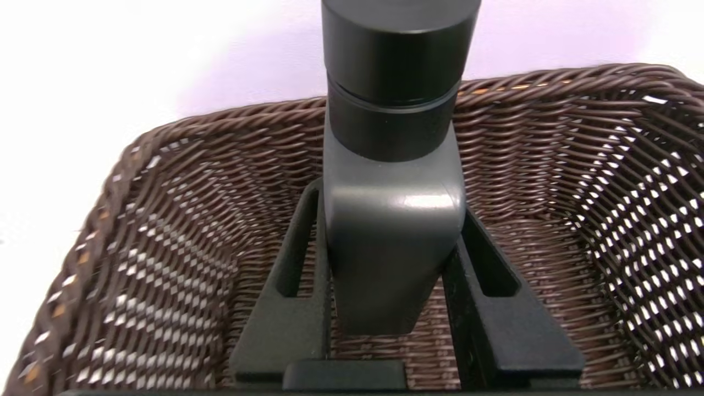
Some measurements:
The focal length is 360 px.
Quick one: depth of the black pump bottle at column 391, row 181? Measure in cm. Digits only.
8.1
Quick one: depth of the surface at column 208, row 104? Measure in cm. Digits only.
21.2
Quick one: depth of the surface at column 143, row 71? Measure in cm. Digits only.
19.5
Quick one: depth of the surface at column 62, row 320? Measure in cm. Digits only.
14.2
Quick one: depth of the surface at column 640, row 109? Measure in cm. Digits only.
17.5
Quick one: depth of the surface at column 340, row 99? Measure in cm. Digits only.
7.4
